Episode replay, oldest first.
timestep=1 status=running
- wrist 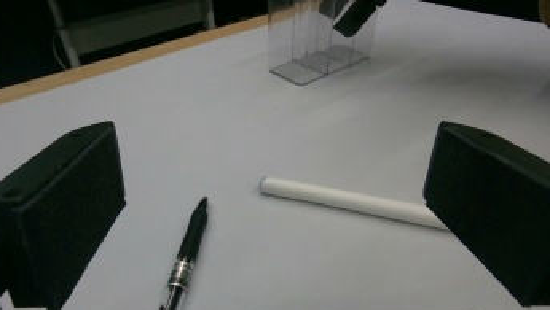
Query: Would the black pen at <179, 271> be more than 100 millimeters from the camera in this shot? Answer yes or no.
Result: Yes.
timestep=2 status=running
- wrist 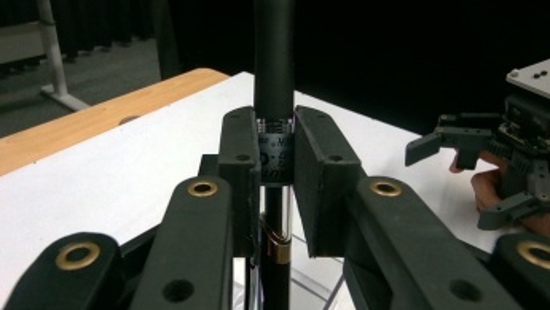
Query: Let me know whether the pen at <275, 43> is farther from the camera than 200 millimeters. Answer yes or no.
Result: No.
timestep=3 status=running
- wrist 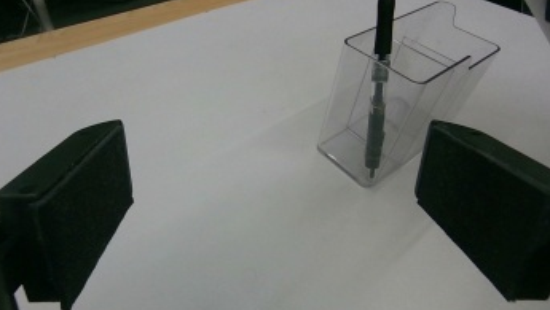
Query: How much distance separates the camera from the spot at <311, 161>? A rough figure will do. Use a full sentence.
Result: From the lens, the spot at <311, 161> is about 300 millimeters away.
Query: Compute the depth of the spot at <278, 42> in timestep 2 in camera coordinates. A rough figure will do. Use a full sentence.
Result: The photo places the spot at <278, 42> in timestep 2 at a depth of 93 millimeters.
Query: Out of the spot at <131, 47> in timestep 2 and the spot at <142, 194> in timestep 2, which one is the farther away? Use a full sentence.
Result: Of the spot at <131, 47> in timestep 2 and the spot at <142, 194> in timestep 2, the camera is farther from the spot at <131, 47> in timestep 2.
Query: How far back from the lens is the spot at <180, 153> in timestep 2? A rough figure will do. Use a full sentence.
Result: The distance from the camera to the spot at <180, 153> in timestep 2 is 414 millimeters.
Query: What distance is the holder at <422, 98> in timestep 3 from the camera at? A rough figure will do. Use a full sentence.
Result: The camera is separated from the holder at <422, 98> in timestep 3 by 220 millimeters.
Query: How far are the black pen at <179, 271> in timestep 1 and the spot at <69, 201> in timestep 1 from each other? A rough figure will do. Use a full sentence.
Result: A string stretched from the black pen at <179, 271> in timestep 1 to the spot at <69, 201> in timestep 1 would measure 147 millimeters.
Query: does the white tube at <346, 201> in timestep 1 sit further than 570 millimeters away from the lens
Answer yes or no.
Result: No.
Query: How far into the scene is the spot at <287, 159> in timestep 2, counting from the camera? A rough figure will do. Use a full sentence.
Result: The camera is separated from the spot at <287, 159> in timestep 2 by 100 millimeters.
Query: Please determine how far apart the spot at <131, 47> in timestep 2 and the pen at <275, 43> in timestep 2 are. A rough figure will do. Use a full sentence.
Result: The 3D distance between the spot at <131, 47> in timestep 2 and the pen at <275, 43> in timestep 2 comes to 2705 millimeters.
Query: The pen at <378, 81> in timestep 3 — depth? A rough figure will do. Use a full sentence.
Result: From the look of it, the pen at <378, 81> in timestep 3 is 225 millimeters from the camera.
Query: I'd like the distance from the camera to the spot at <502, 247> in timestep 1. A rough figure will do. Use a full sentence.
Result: The range from the camera to the spot at <502, 247> in timestep 1 is 77 millimeters.
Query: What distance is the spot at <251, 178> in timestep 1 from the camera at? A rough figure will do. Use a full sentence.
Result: The camera sees the spot at <251, 178> in timestep 1 at a depth of 277 millimeters.
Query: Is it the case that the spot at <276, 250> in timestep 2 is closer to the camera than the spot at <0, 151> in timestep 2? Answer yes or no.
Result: Yes.
